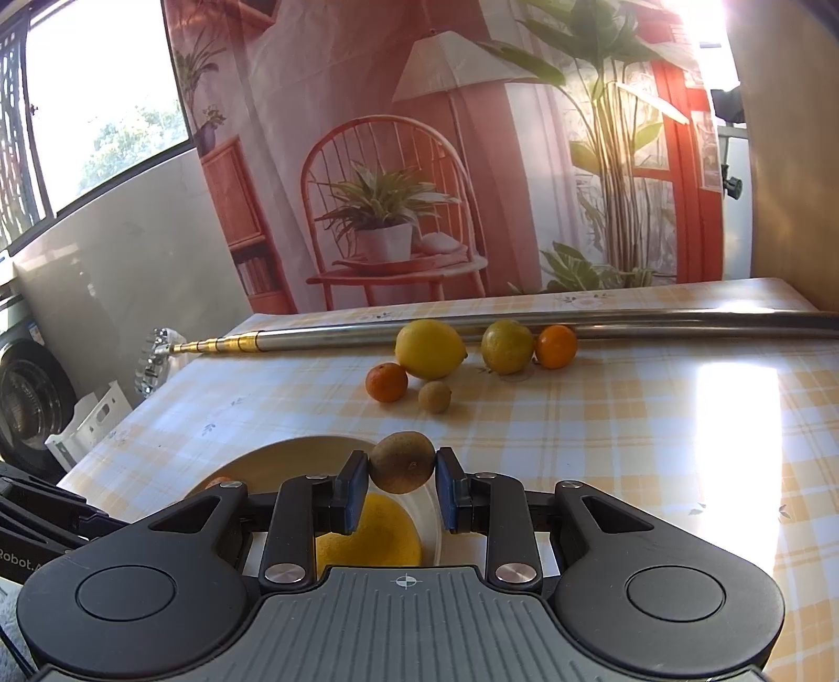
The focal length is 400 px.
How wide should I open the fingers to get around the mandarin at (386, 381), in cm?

3.8 cm

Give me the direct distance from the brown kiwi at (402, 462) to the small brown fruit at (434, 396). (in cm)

17.5 cm

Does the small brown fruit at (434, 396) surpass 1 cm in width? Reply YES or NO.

YES

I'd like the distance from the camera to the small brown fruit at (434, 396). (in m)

0.313 m

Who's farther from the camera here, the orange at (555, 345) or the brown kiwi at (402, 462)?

The orange

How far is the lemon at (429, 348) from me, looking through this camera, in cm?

34.5 cm

